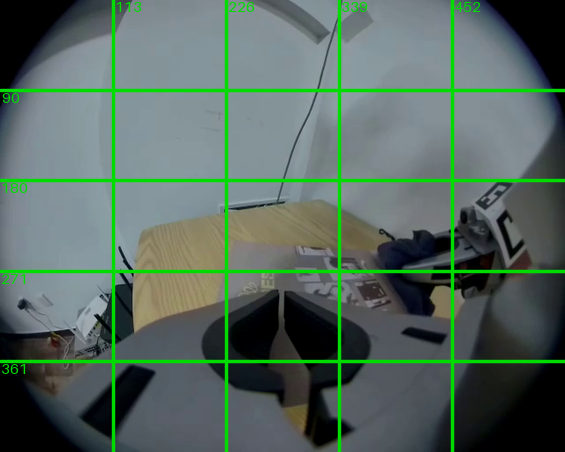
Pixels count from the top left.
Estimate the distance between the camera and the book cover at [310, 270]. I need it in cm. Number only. 15.7
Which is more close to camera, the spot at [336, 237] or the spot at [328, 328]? spot at [328, 328]
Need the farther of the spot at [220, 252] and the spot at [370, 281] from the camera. spot at [220, 252]
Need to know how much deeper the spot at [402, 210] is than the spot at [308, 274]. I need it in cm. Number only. 20.7
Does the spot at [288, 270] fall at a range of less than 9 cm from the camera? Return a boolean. false
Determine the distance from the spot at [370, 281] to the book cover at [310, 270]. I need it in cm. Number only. 8.8
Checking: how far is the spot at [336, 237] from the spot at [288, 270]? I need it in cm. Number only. 20.5
